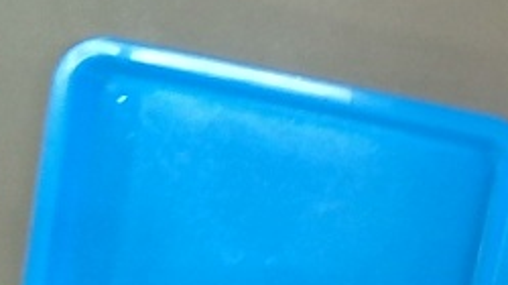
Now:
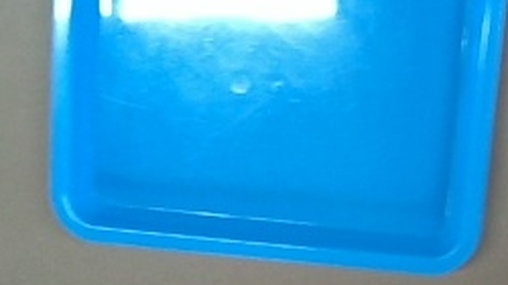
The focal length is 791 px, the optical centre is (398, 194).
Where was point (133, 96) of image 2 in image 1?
[116, 253]
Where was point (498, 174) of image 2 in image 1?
out of view
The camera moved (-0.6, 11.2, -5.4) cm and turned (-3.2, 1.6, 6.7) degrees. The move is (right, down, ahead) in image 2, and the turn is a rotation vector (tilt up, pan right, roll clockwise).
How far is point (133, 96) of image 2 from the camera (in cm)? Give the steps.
In image 1: (116, 253)
Lens distortion: small
Corrected for the turn = (116, 253) rotated by (3.2, -1.6, -6.7) degrees = (98, 243)
Parallax in y = 243 - 96 = 147 px
Pixels from centre = 243 - 194 = 49 px
Depth = (focal length * move down - pixels from centre * move ahead) / parallax = (791 * 11.2 - 49 * (-5.4)) / 147 = (8859.2 - (-264.6)) / 147 = 9123.8 / 147 = 62.1 cm
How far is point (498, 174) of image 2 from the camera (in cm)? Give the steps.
In image 1: out of view, so can't triangulate
Depth by eye ~ 62.3 cm
